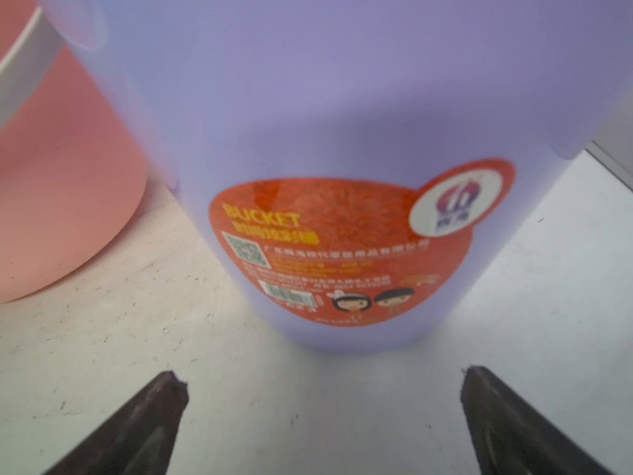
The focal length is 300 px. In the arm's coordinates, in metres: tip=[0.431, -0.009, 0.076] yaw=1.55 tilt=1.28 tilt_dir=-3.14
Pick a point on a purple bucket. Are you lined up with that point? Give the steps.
Purple bucket: at (360, 89)
Spot straight below the gripper: (329, 439)
Offset right in the image ≈ 0.012 m
Offset up in the image ≈ 0.014 m
Image right, in the arm's axes = (cos(yaw), sin(yaw)) = (cos(1.55), sin(1.55)) = (0.021, 1.000)
Image up, in the arm's axes = (-sin(yaw), cos(yaw)) = (-1.000, 0.021)
Move = offset right × image right + offset up × image up = 0.012 × (0.021, 1.000) + 0.014 × (-1.000, 0.021) = (-0.014, 0.012) m
Target = tip + move = (0.431, -0.009) + (-0.014, 0.012) = (0.417, 0.003) m
Length of the move = √((-0.014)² + 0.012²) = 0.018 m
Lined up (within 0.02 m)? 0.018 < 0.02, so yes
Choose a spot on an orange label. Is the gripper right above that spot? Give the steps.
Orange label: at (342, 248)
Spot straight below the gripper: (329, 439)
Offset right in the image ≈ 0.008 m
Offset up in the image ≈ 0.017 m
Image right, in the arm's axes = (cos(yaw), sin(yaw)) = (cos(1.55), sin(1.55)) = (0.021, 1.000)
Image up, in the arm's axes = (-sin(yaw), cos(yaw)) = (-1.000, 0.021)
Move = offset right × image right + offset up × image up = 0.008 × (0.021, 1.000) + 0.017 × (-1.000, 0.021) = (-0.017, 0.008) m
Target = tip + move = (0.431, -0.009) + (-0.017, 0.008) = (0.414, -0.001) m
Length of the move = √((-0.017)² + 0.008²) = 0.019 m
Lined up (within 0.02 m)? 0.019 < 0.02, so yes
